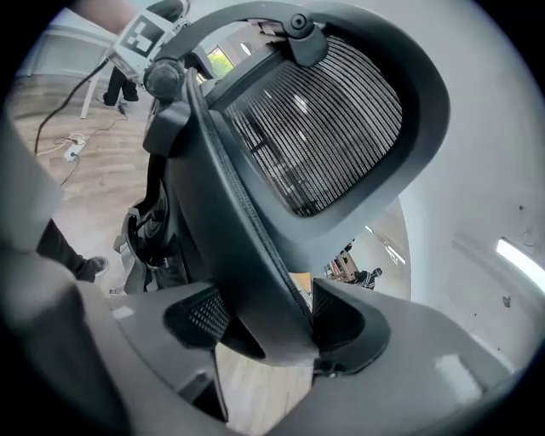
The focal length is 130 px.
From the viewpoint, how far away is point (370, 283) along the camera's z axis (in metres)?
2.14
